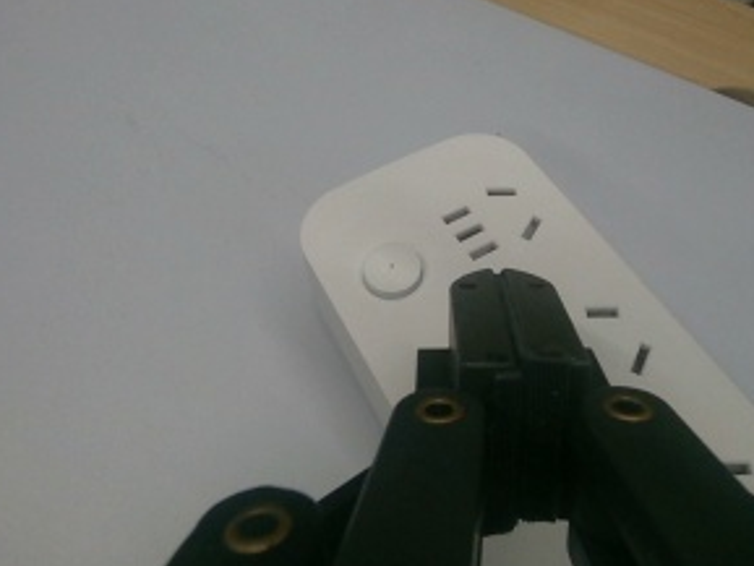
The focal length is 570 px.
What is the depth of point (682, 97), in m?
0.215
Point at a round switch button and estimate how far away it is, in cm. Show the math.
Position in the image: (392, 264)
Edge pixels: (363, 271), (421, 271)
Apparent span = 421 - 363 = 58 px
True span ≈ 1.4 cm
Distance = focal length · true span / apparent span = 570 · 1.4 / 58 = 13.8 cm
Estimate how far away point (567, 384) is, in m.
0.070
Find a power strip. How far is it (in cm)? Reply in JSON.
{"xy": [460, 209], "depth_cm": 14.6}
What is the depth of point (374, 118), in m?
0.207
